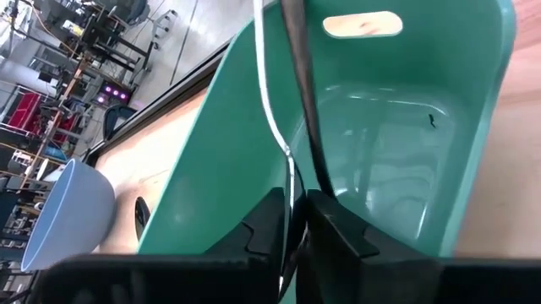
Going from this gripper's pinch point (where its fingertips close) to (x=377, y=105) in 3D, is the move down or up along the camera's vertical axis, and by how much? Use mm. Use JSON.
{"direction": "up", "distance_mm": 44}

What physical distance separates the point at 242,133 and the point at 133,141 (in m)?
0.382

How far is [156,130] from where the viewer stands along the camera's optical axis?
1.297ft

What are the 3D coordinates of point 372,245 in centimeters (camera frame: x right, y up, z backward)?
(2.3, -2.1, -6.2)

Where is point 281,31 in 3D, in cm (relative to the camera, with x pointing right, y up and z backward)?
(0.5, 5.7, -12.8)

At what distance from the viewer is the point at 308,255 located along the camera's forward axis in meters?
0.095

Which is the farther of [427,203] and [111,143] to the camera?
[111,143]

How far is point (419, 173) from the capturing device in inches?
4.60

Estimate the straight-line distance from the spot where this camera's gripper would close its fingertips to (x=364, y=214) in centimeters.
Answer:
4.0

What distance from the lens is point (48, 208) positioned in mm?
414

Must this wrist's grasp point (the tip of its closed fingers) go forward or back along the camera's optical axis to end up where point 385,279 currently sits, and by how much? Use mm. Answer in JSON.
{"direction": "back", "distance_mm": 63}

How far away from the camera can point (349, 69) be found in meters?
0.138

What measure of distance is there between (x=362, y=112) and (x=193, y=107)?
0.231 meters

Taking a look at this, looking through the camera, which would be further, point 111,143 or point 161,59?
point 161,59

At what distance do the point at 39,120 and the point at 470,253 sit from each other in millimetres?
5543

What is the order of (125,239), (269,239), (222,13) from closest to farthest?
(269,239) < (125,239) < (222,13)

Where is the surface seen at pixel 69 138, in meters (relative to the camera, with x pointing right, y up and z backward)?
(-3.316, 0.241, -4.513)

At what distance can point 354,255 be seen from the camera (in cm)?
5.9

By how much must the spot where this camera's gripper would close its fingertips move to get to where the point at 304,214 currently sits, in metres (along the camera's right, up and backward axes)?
(0.002, -0.003, 0.012)

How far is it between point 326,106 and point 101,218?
1.104 ft

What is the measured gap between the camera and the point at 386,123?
136mm

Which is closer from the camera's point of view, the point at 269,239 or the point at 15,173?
the point at 269,239

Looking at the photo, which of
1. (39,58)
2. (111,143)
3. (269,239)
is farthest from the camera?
(39,58)

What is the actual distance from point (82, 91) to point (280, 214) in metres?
5.140

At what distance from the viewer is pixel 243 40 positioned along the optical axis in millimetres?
124

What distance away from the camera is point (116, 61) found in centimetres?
426.3

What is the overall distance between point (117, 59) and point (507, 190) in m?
5.095
